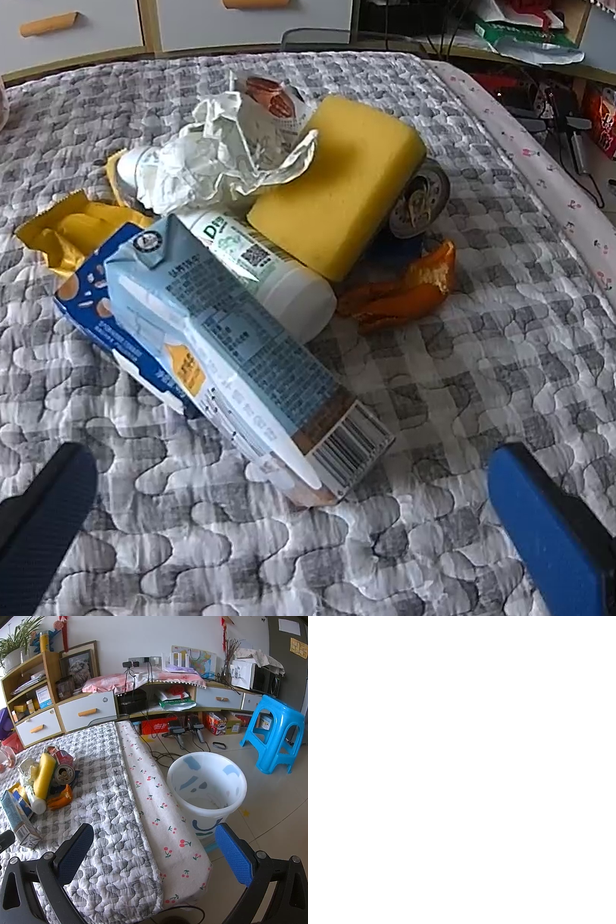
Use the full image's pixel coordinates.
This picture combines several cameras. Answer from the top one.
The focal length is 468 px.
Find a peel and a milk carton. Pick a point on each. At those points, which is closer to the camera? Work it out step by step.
Peel: pixel (409, 291), depth ≈ 23.9 cm
Milk carton: pixel (220, 340), depth ≈ 15.0 cm
Compare the depths: 15.0 < 23.9
Closer to the camera: milk carton
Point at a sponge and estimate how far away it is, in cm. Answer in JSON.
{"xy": [349, 181], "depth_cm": 21.3}
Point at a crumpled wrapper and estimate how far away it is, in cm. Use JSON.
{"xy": [227, 151], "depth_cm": 20.5}
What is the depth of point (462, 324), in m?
0.243
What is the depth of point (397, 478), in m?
0.192
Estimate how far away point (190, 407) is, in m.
0.193
